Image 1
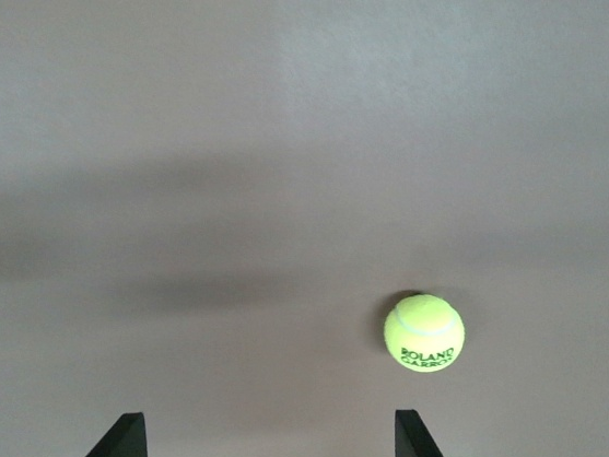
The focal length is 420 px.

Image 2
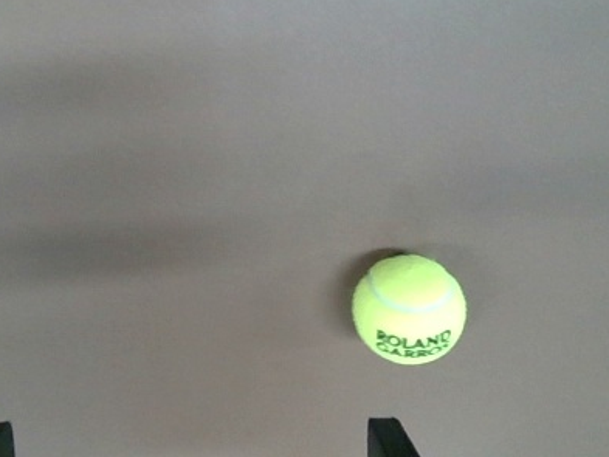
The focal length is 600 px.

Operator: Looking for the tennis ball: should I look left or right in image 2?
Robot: right
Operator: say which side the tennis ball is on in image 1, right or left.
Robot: right
